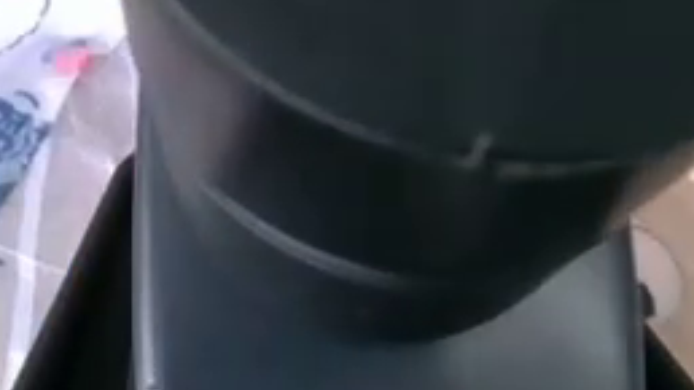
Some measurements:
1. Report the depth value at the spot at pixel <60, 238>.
~41.3 centimeters
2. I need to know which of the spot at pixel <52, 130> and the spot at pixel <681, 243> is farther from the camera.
the spot at pixel <681, 243>
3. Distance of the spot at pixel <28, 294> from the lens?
~40.1 centimeters
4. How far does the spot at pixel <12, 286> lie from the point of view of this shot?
~40.2 centimeters
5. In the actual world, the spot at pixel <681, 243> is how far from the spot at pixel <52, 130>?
~34.9 centimeters
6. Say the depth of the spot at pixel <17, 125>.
~43.9 centimeters
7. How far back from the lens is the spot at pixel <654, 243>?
~50.7 centimeters
